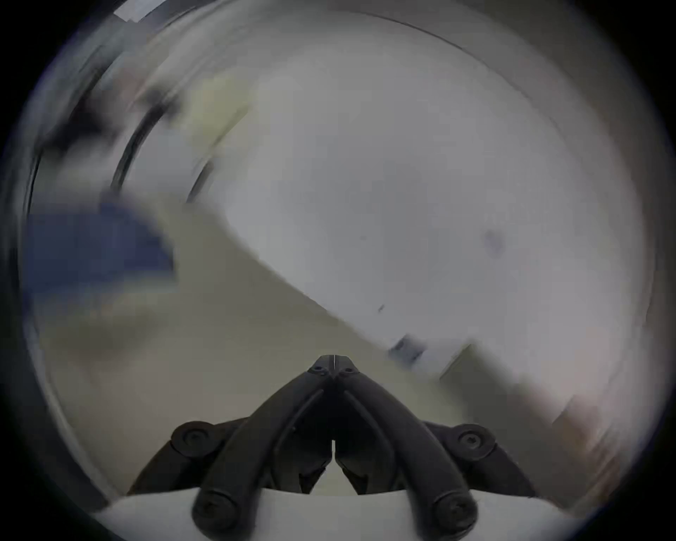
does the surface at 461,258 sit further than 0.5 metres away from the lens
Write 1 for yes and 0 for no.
1

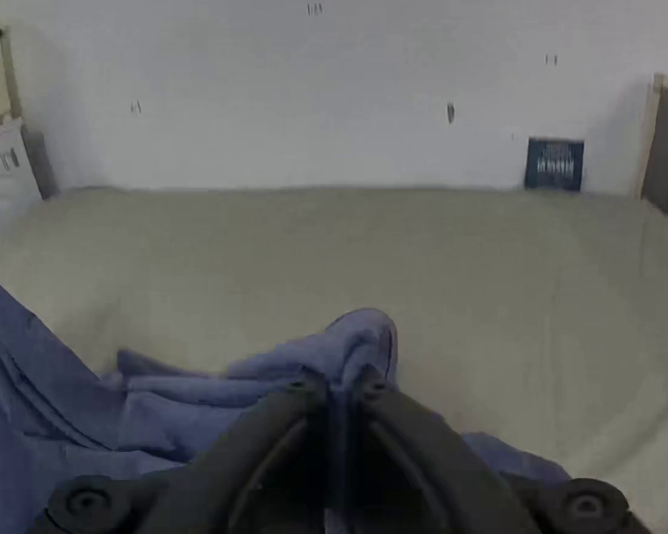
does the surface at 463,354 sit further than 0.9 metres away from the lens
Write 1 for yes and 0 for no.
0

